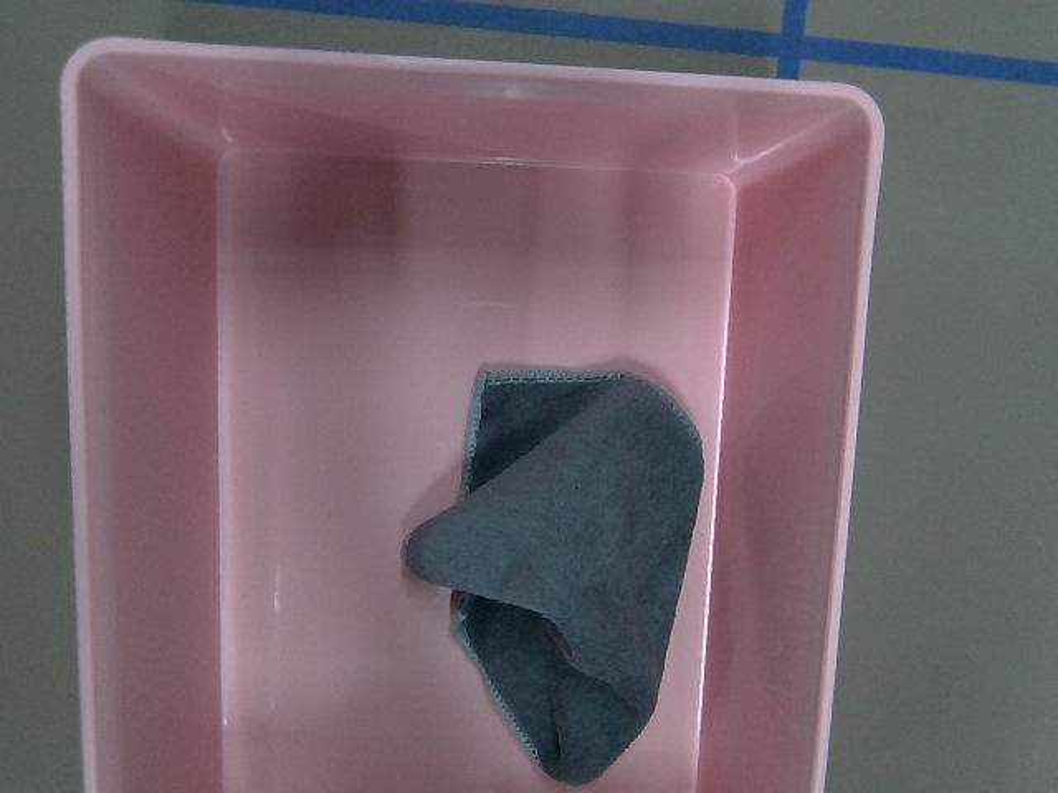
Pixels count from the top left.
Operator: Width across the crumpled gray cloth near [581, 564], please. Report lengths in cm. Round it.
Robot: About 12cm.
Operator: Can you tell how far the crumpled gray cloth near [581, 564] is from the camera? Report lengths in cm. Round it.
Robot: It's 30cm away.
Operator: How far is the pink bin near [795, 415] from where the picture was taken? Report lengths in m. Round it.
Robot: About 0.29m.
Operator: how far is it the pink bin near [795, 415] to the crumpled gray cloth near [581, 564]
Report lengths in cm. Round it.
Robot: Just about 10cm.
